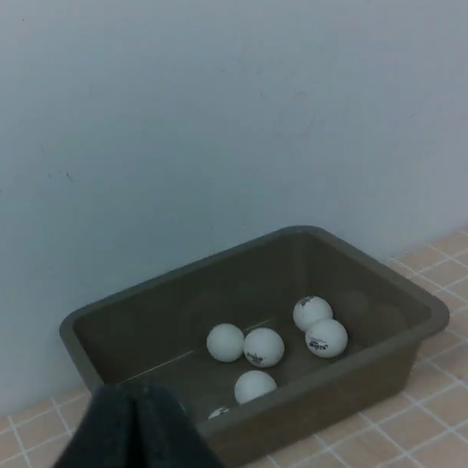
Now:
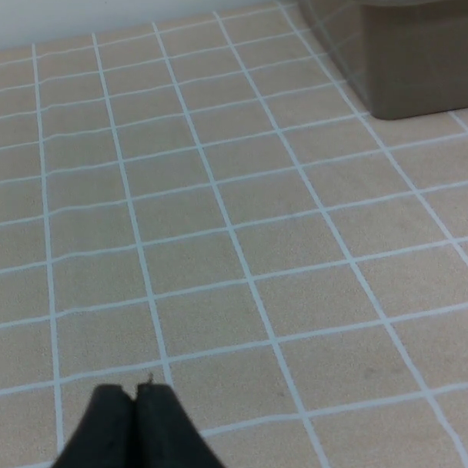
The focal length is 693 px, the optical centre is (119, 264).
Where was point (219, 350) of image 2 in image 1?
out of view
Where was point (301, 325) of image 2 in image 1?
out of view
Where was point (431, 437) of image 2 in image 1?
out of view
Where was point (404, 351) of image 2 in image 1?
out of view
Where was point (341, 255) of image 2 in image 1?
out of view
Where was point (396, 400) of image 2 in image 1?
out of view
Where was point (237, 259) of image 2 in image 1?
out of view
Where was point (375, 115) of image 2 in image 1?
out of view
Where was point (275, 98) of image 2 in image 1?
out of view
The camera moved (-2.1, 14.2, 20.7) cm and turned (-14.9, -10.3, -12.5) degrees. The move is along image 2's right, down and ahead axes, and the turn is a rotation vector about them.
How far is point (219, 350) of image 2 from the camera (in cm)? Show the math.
Match in image 1: out of view, so can't triangulate
Estimated depth ≈ 29.9 cm
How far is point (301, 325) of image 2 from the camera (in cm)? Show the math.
Match in image 1: out of view, so can't triangulate
Estimated depth ≈ 30.3 cm
